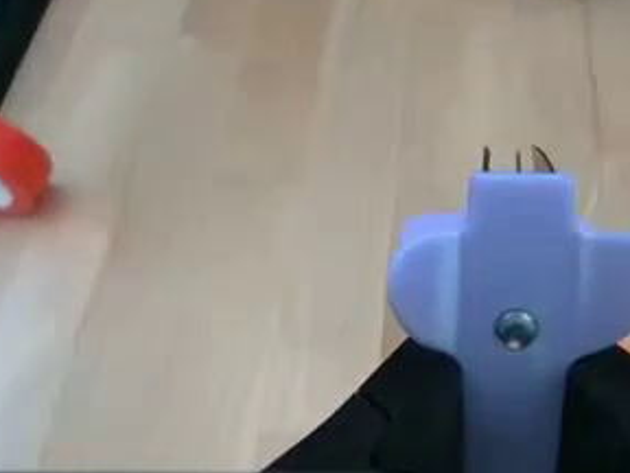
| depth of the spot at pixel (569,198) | 0.081 meters |
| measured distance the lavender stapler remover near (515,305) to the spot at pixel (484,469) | 0.022 meters |
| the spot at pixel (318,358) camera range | 0.298 meters |
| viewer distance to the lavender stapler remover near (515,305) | 0.083 meters |
